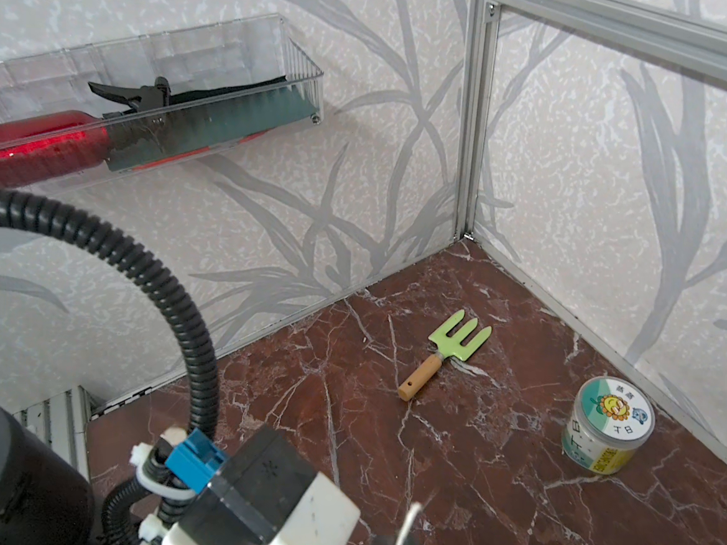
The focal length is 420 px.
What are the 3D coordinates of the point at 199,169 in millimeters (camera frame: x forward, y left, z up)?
(584, 214, 122)

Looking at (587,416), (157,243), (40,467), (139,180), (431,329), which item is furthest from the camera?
(431,329)

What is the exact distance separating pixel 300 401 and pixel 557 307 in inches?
17.49

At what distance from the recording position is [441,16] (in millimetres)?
627

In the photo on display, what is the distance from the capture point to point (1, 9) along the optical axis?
42.4cm

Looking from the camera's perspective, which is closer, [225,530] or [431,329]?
[225,530]

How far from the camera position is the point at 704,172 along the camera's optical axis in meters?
0.45

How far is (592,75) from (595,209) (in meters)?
0.17

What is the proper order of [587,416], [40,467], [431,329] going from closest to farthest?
[40,467] → [587,416] → [431,329]

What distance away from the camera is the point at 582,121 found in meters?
0.57

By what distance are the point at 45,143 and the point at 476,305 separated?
0.58 metres

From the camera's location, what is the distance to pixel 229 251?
0.67m

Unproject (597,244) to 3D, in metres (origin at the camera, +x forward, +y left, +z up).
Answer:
(0.610, -0.350, 0.037)

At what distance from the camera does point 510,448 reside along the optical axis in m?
0.53

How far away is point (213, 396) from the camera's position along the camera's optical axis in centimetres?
14.9

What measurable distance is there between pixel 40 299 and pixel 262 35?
42.3 centimetres

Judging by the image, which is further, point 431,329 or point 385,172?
point 385,172

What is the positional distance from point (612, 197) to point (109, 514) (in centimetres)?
62.3

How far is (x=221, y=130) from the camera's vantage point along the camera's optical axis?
1.526ft

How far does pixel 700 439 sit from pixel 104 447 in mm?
819

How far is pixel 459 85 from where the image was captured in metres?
0.70

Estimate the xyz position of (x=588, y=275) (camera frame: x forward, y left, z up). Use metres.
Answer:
(0.641, -0.356, -0.006)
